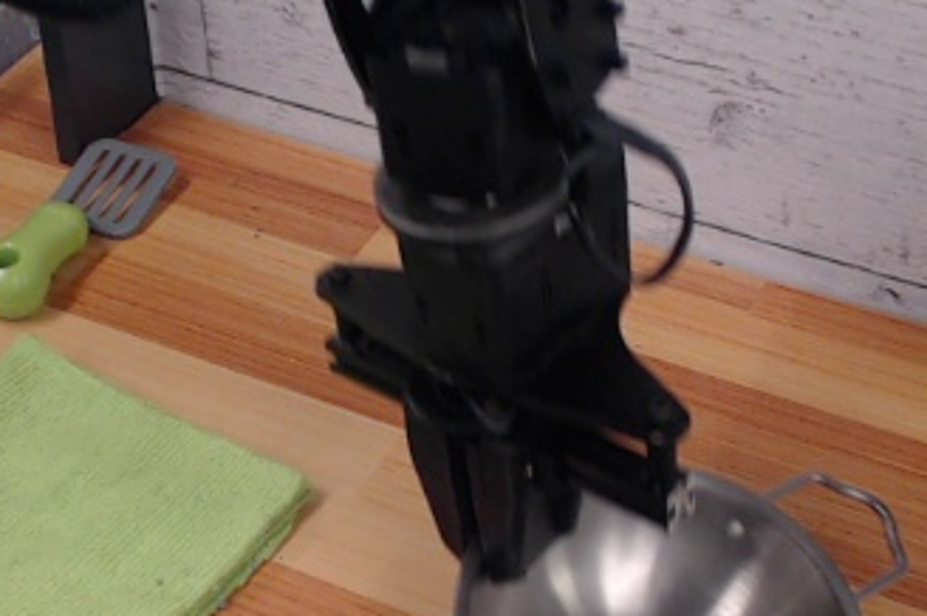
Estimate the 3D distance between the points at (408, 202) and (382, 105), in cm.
2.1
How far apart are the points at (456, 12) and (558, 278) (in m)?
0.065
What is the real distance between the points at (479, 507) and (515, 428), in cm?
4.5
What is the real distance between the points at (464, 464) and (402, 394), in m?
0.026
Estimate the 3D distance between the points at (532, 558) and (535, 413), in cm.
4.3
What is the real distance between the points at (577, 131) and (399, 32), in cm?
5.1
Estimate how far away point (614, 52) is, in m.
0.351
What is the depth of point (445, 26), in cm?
32.5
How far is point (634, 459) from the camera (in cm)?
37.5
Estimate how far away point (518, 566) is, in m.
0.408
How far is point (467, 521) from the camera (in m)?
0.420
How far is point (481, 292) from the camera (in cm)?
35.3
